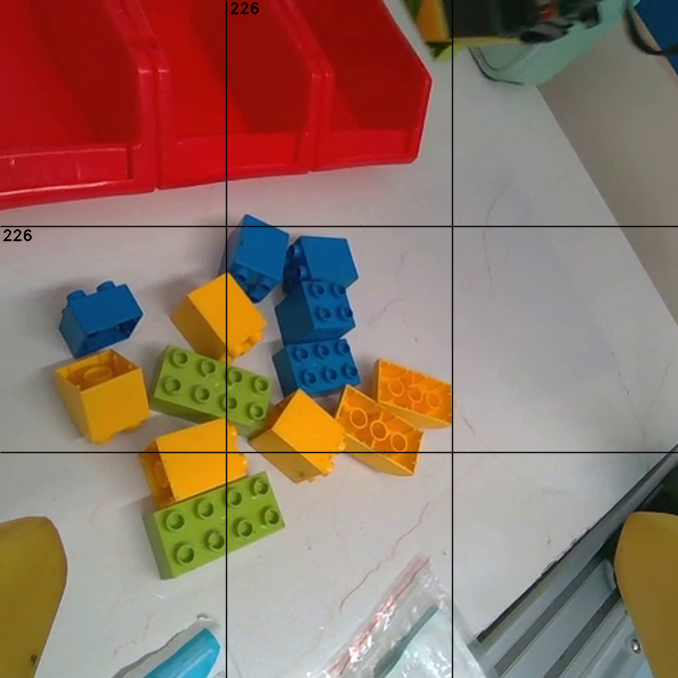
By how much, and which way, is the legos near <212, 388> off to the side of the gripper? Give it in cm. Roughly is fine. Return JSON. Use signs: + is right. {"right_cm": -7}
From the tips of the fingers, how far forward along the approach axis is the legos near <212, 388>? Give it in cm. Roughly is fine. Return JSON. {"estimate_cm": 19}
